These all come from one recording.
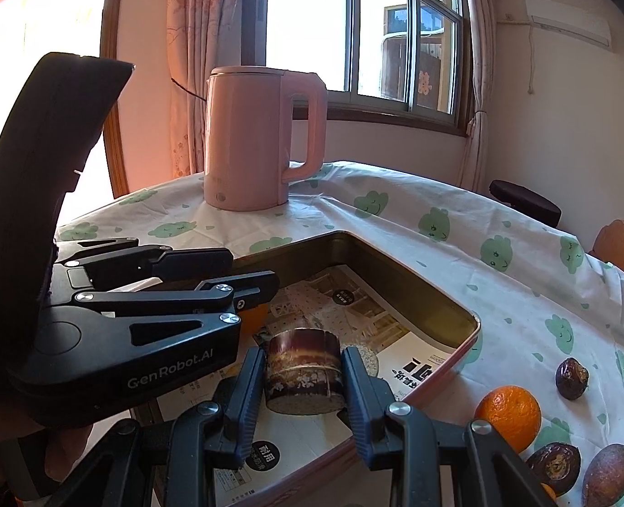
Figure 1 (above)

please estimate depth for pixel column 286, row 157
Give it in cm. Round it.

40

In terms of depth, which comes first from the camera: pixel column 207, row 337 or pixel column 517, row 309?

pixel column 207, row 337

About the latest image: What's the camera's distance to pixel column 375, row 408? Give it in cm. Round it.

7

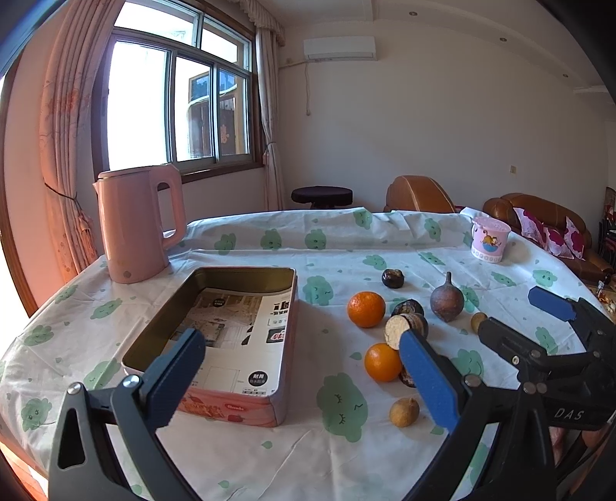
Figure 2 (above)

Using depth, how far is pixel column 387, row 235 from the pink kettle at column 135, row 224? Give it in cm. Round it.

51

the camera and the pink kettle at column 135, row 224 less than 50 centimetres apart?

yes

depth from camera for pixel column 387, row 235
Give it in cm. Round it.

48

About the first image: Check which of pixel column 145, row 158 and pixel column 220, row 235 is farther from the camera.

pixel column 145, row 158

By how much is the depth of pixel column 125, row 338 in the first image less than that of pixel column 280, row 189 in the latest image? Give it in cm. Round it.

236

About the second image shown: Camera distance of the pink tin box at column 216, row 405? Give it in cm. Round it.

15

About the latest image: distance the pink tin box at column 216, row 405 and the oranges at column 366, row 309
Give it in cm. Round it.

19

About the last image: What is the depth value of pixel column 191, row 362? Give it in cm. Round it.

9

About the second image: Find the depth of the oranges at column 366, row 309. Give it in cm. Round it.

26

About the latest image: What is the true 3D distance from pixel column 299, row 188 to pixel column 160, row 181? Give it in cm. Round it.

210

